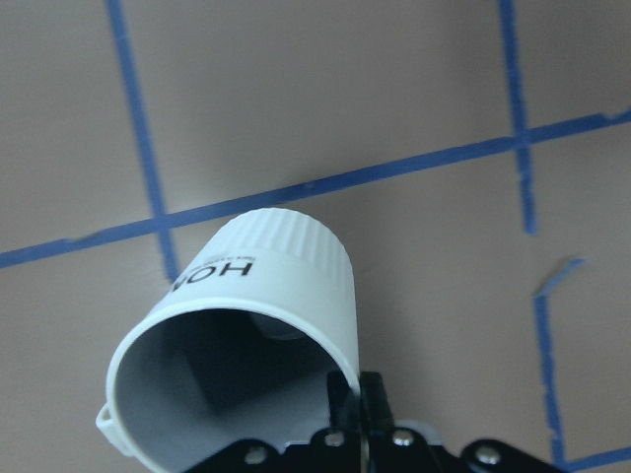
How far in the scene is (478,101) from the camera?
0.934 ft

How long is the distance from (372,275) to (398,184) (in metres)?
0.061

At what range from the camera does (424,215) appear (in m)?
0.294

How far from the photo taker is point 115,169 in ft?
0.936

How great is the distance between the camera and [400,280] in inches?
11.79

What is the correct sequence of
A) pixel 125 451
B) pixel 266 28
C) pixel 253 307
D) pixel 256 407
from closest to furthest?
pixel 253 307 < pixel 125 451 < pixel 256 407 < pixel 266 28

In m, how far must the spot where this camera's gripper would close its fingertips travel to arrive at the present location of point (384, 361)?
0.153

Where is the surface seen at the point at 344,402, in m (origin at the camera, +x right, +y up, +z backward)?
(0.008, -0.049, -0.135)

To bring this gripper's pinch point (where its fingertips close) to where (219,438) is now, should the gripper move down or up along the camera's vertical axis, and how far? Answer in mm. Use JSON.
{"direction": "down", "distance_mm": 21}

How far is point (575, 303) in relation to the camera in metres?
0.305

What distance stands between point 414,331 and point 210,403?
158mm

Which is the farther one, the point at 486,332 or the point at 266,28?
the point at 486,332

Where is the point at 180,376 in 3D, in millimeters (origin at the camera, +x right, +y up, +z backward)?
(-57, -57, -189)

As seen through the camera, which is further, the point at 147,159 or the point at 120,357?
the point at 147,159

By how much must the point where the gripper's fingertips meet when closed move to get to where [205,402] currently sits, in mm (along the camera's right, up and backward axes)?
(-59, -11, -30)

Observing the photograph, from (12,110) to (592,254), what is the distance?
379 millimetres

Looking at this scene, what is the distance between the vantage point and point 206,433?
178mm

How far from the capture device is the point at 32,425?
30.9 centimetres

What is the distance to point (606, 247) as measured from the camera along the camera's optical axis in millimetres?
300

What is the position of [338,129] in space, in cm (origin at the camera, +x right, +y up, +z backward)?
(1.3, 6.8, -28.5)

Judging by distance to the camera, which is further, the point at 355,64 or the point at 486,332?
the point at 486,332

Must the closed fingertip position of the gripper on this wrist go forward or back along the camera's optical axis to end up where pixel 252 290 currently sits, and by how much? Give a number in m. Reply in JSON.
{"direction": "back", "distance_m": 0.020}

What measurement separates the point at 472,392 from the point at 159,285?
22.2cm

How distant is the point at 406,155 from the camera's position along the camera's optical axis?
288 millimetres

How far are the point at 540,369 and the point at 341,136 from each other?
20.7 centimetres

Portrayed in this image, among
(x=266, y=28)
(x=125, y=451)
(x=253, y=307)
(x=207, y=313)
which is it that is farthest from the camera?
(x=266, y=28)

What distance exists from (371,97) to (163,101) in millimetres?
128
